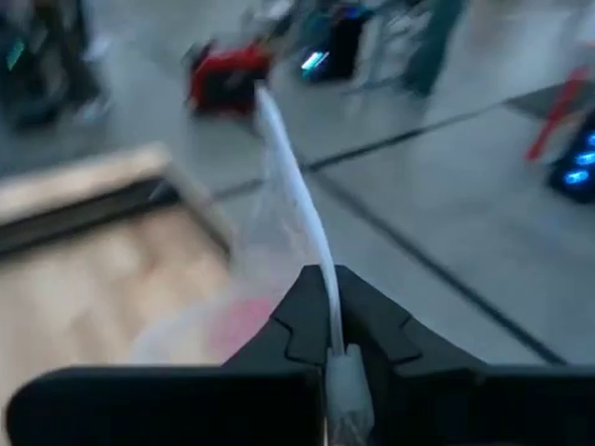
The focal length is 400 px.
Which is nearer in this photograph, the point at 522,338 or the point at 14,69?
the point at 522,338

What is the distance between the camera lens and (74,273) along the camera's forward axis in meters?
0.52

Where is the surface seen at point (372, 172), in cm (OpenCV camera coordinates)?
(41.2, -27.8, 224.7)

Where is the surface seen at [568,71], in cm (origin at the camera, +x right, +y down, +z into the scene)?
(250.5, -140.6, 376.9)

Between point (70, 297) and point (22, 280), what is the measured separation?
0.07m

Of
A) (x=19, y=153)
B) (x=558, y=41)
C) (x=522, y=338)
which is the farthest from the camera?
(x=558, y=41)

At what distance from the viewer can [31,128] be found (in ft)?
7.30

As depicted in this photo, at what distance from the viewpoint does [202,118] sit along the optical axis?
2530 mm

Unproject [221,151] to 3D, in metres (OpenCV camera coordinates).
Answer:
(-0.429, -0.401, 2.270)

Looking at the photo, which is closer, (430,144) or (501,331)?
(501,331)

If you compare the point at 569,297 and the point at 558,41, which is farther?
the point at 558,41

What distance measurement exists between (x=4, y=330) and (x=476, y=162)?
8.222ft

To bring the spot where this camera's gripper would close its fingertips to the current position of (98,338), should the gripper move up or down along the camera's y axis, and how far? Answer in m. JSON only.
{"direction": "down", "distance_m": 0.114}

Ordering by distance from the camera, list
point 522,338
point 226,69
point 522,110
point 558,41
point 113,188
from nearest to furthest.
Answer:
point 113,188 → point 522,338 → point 226,69 → point 522,110 → point 558,41

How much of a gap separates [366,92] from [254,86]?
0.99m

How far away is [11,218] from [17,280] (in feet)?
0.37

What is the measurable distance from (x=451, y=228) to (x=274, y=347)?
202.8 cm

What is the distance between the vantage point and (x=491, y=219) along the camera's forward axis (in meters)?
2.04

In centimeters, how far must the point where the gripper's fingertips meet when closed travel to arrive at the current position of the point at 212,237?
51.1

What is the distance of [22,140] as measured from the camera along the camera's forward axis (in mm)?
2126

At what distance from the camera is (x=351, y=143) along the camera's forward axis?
247.8cm

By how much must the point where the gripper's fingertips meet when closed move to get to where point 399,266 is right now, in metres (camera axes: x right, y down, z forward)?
(0.424, 0.167, 1.617)

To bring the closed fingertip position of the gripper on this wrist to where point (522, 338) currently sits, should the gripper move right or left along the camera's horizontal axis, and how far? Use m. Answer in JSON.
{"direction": "right", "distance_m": 0.827}

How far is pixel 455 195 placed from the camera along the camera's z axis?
2.17 metres

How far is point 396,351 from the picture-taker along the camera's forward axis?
0.06m

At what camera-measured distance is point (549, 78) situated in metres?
3.63

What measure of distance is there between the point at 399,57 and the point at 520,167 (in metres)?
1.58
